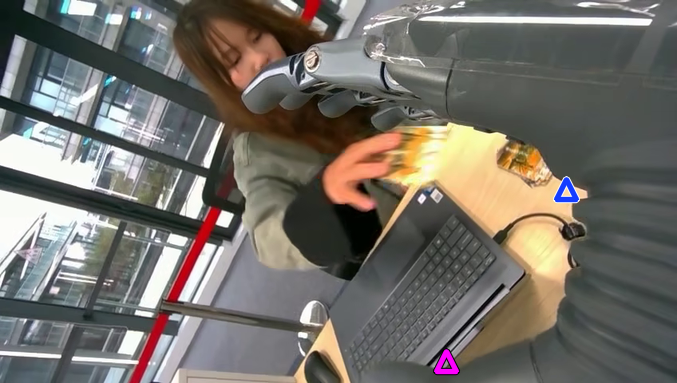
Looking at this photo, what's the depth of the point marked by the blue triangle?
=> The z-distance from the camera to the point marked by the blue triangle is 43.0 centimetres.
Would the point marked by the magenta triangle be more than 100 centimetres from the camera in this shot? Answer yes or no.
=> no
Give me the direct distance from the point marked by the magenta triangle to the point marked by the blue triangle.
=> Taking depth into account, the point marked by the magenta triangle and the point marked by the blue triangle are 28.2 centimetres apart.
